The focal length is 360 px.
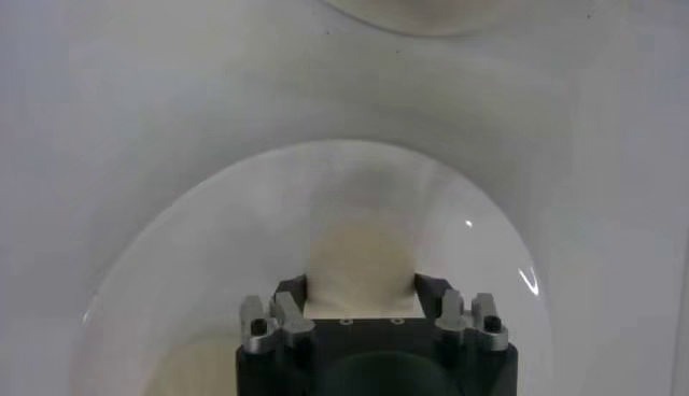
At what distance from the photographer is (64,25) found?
19.8cm

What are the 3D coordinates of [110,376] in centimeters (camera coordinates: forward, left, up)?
(19.3, 13.0, -9.4)

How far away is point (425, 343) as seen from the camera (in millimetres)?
150

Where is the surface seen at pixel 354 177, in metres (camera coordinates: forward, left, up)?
(0.222, -0.005, 0.017)

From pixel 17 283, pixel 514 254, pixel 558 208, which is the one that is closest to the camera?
pixel 17 283

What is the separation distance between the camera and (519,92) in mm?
278

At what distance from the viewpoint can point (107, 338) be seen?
18.9 centimetres

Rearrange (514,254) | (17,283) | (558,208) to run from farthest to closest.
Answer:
(558,208), (514,254), (17,283)

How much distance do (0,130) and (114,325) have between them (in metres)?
0.123

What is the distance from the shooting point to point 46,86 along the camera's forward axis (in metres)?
0.197

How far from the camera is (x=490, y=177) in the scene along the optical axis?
273mm

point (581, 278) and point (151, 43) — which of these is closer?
point (151, 43)

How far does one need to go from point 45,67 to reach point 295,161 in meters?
0.149

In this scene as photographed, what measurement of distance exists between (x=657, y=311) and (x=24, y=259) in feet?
1.611

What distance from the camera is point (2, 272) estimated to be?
0.634 ft

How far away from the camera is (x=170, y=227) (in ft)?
0.624

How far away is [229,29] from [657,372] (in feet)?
1.528

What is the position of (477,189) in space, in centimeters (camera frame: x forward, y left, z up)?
(24.1, -8.9, 1.0)

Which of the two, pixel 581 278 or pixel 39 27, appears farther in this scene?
pixel 581 278

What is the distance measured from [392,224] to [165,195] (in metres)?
0.145

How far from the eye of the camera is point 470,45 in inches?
10.48

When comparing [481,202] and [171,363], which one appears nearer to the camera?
[171,363]

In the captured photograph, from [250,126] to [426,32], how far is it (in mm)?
144
